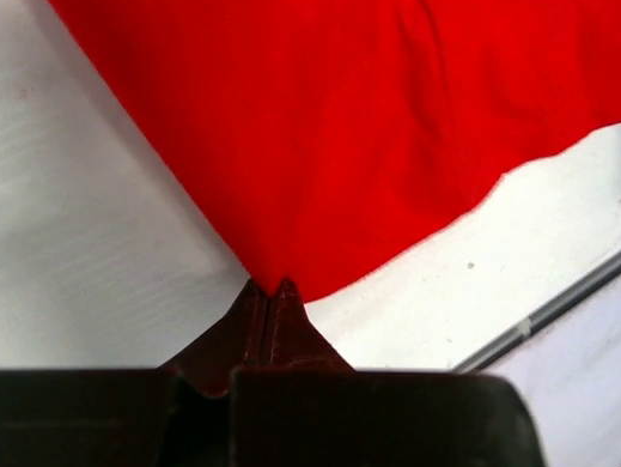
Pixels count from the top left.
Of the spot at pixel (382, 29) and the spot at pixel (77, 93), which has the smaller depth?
spot at pixel (77, 93)
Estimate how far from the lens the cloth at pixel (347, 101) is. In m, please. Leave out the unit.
0.137
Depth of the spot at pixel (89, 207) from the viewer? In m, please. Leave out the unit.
0.116
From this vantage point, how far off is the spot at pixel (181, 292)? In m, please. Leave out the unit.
0.143
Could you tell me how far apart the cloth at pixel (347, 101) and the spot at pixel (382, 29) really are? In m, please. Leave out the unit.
0.021
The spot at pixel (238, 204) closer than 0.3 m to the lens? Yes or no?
Yes
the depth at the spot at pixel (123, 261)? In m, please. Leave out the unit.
0.128
